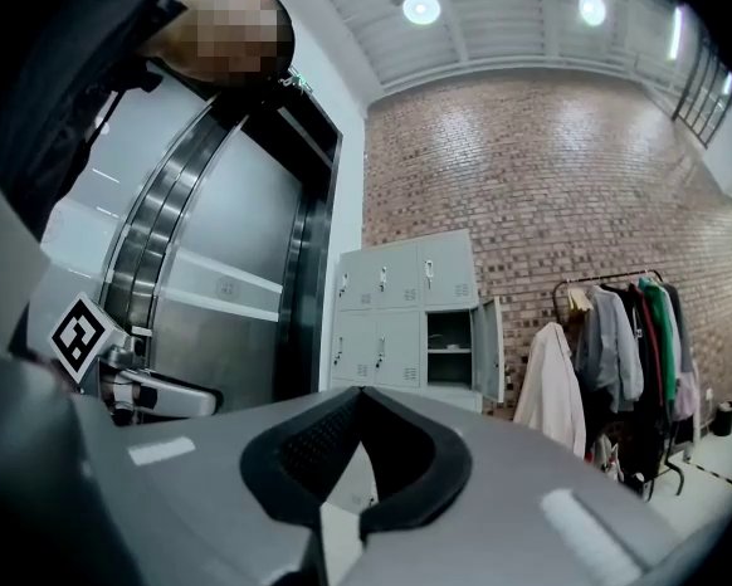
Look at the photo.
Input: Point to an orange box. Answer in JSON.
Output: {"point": null}
Input: Locate any lockers with one point. Answer in JSON.
Output: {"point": [394, 301]}
